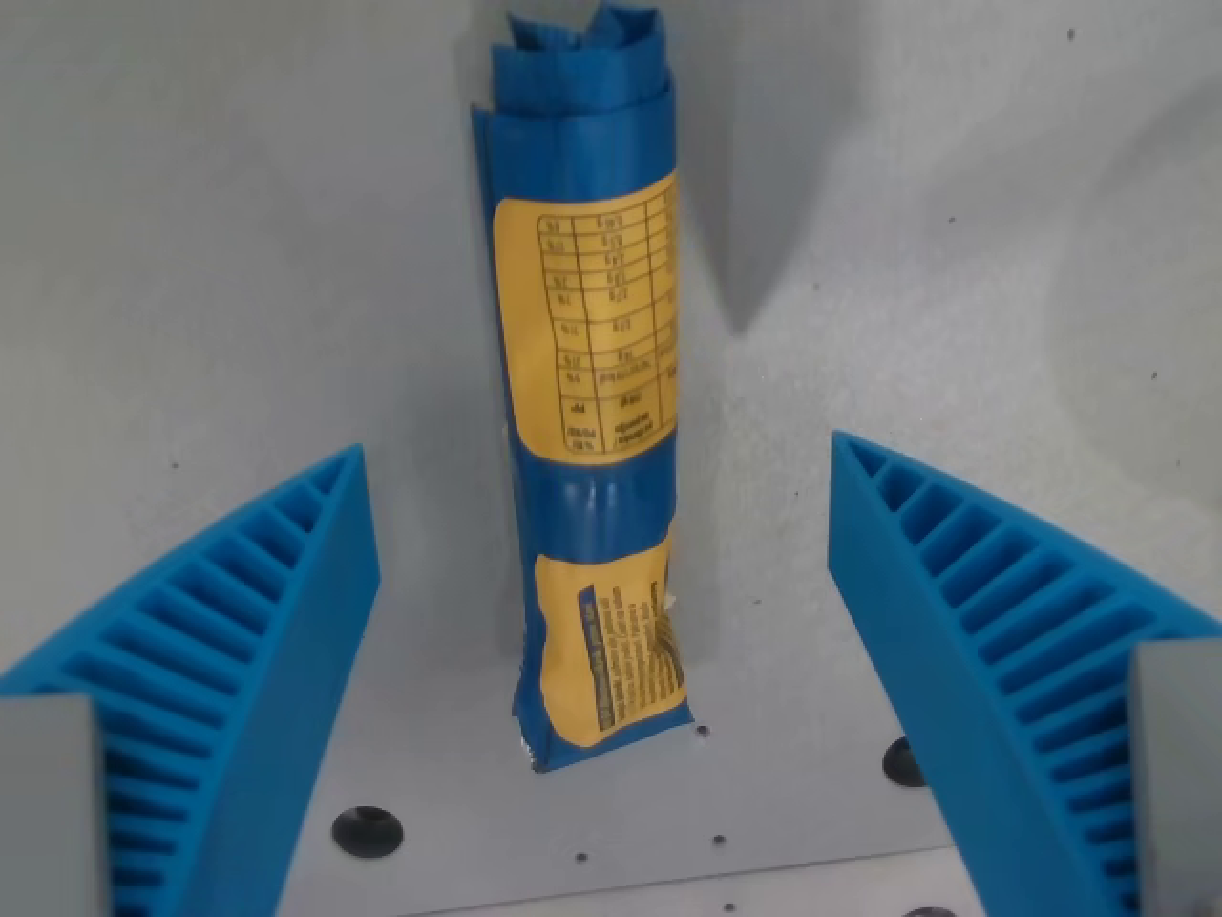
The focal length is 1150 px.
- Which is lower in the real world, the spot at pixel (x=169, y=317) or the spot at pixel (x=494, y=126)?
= spot at pixel (x=169, y=317)
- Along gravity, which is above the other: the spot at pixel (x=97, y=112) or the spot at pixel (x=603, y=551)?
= spot at pixel (x=603, y=551)
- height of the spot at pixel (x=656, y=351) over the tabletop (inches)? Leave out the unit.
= 1.2
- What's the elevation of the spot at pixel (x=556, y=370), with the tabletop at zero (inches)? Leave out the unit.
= 1.3
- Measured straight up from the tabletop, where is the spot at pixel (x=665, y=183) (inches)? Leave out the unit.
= 1.1
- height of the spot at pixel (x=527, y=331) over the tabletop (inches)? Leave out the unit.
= 1.2
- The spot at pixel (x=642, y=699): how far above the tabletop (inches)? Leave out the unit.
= 1.0
